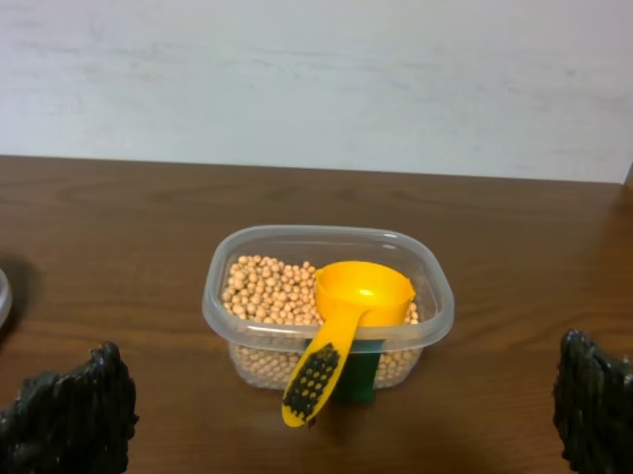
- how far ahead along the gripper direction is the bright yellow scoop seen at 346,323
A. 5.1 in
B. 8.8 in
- A.
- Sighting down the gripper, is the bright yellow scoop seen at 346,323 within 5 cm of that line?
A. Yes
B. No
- B.
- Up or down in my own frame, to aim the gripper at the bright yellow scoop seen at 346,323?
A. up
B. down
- B.
